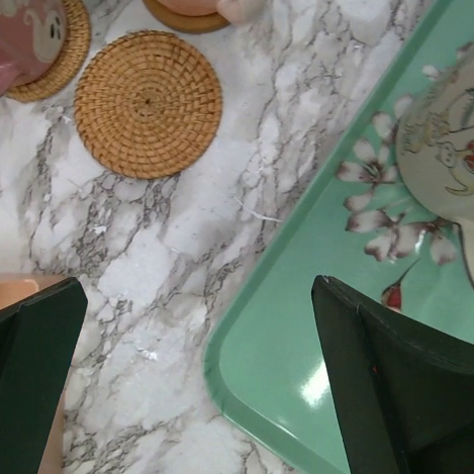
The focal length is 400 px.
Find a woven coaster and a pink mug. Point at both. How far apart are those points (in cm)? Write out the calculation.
Woven coaster: at (149, 94), depth ≈ 28.4 cm
Pink mug: at (1, 36), depth ≈ 23.1 cm
Offset in the image plane ≈ 8.0 cm
Depth offset = 28.4 - 23.1 = 5.3 cm
Straight-line distance = sqrt(offset in the image plane^2 + depth offset^2) = sqrt(8.0^2 + 5.3^2) = 9.6 cm
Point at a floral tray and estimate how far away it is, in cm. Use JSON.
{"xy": [358, 228], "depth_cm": 27.2}
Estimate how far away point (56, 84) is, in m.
0.290
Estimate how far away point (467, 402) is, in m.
0.060
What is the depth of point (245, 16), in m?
0.215
